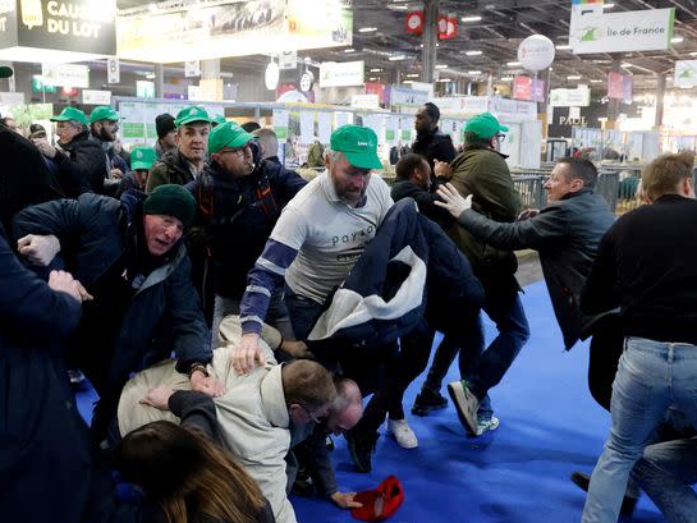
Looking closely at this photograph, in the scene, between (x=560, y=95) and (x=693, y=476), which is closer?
(x=693, y=476)

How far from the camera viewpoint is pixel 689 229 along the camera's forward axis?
263 cm

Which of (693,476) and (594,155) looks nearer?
(693,476)

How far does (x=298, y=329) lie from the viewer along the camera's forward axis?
11.0ft

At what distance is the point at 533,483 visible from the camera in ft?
12.6

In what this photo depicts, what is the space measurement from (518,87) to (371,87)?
587cm

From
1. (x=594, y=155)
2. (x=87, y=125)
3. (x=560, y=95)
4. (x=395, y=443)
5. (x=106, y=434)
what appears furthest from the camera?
(x=560, y=95)

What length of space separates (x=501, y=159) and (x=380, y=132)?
9.34 metres

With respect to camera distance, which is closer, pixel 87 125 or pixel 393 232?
pixel 393 232

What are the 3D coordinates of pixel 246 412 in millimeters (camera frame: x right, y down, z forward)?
(-383, 564, 2510)

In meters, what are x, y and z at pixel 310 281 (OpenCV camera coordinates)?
(-0.19, 0.10, 3.39)

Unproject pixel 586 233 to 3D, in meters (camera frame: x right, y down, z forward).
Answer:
(1.15, -0.13, 3.46)

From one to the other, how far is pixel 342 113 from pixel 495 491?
9550mm

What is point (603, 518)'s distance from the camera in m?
2.86

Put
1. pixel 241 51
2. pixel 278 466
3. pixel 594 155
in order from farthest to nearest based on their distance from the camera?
1. pixel 594 155
2. pixel 241 51
3. pixel 278 466

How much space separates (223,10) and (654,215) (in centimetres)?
1150

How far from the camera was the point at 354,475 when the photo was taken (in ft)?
12.5

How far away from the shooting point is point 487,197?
4.32 meters

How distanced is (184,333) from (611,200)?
39.8 feet

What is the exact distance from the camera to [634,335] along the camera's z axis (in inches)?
108

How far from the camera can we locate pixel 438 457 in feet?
13.4

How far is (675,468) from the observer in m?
3.14

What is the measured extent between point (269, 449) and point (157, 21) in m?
13.3
